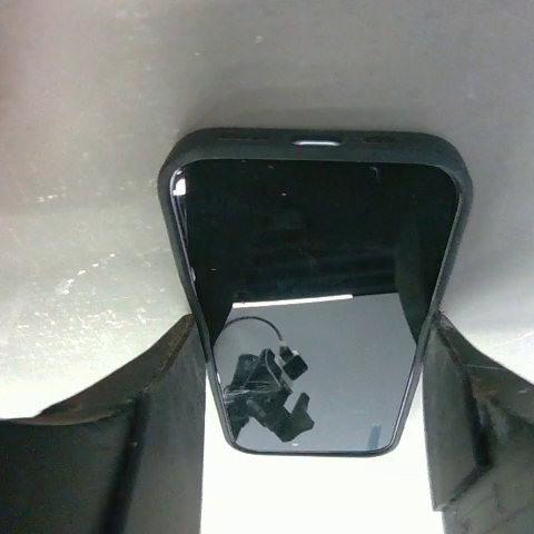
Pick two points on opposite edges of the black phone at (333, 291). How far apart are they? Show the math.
Real size ≈ 7.4 cm
Edge pixels: (184, 290), (441, 293)
Size in pixels = √((441 − 184)² + (293 − 290)²) = 257 px
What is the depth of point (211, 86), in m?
0.10
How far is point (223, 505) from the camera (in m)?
0.10
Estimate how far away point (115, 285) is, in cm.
13.8
